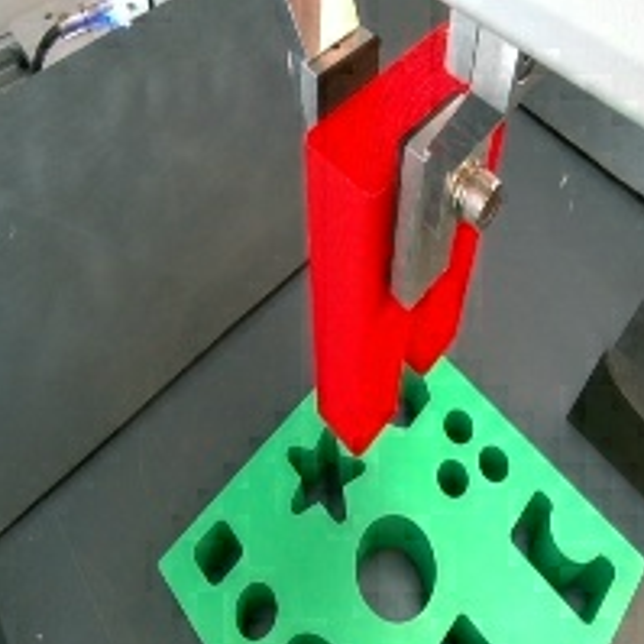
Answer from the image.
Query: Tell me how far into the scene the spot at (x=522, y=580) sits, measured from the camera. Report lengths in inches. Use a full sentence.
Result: The spot at (x=522, y=580) has a depth from the camera of 12.5 inches.
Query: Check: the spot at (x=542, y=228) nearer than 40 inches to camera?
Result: Yes
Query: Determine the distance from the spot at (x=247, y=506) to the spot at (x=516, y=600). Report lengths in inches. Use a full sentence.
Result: The Euclidean distance from the spot at (x=247, y=506) to the spot at (x=516, y=600) measures 7.1 inches.
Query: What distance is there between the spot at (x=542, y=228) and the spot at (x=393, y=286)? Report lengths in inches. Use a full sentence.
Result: Between the spot at (x=542, y=228) and the spot at (x=393, y=286), the distance is 17.4 inches.
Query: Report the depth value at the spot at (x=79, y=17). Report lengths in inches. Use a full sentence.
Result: Looking through the camera, the spot at (x=79, y=17) is about 27.5 inches away.
